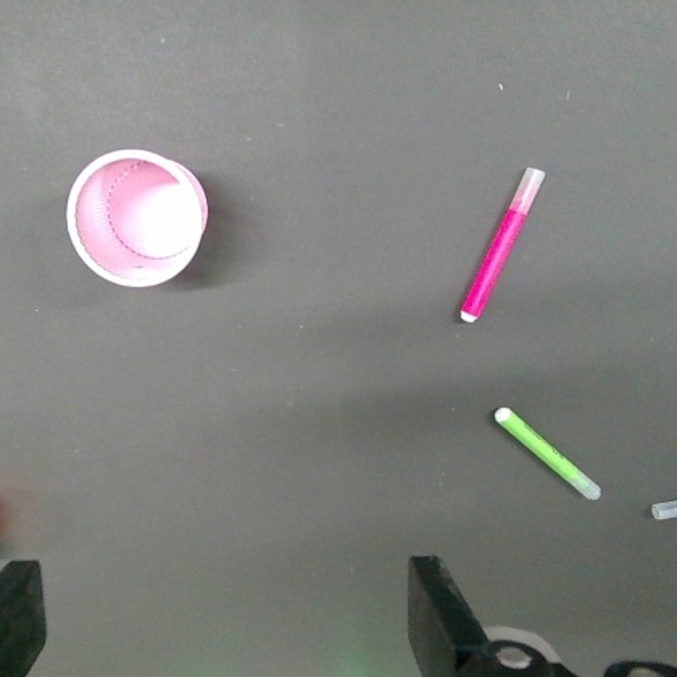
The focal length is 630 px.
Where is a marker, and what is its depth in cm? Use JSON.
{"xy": [526, 194], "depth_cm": 50.5}
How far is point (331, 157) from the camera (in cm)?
49.7
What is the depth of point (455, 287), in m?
0.531
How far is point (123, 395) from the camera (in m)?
0.554
